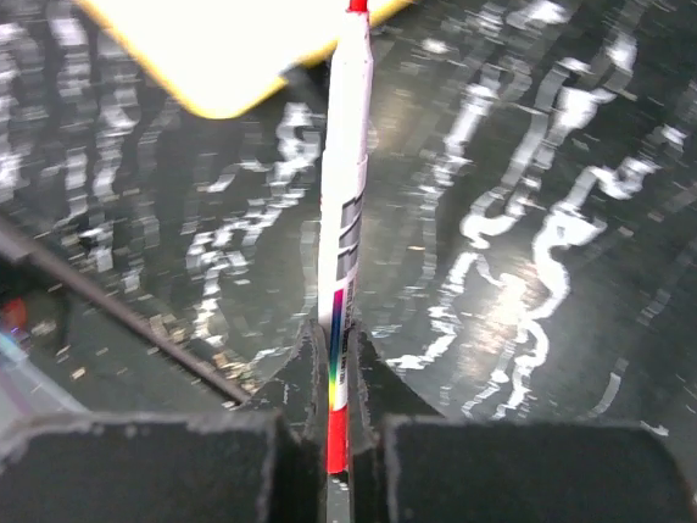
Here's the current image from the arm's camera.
Q: What is the direct line distance between the point at (579, 35) and the point at (17, 33) in centimetres?
A: 42.6 cm.
Q: Looking at this photo, what's the depth of the point at (498, 120) in centimetres?
A: 25.5 cm.
Q: the depth at the point at (629, 189) in centimetres?
A: 23.7 cm.
Q: Give the range difference of the point at (400, 62) relative to the point at (579, 35). Report lengths in centimetres.
A: 3.9 cm.
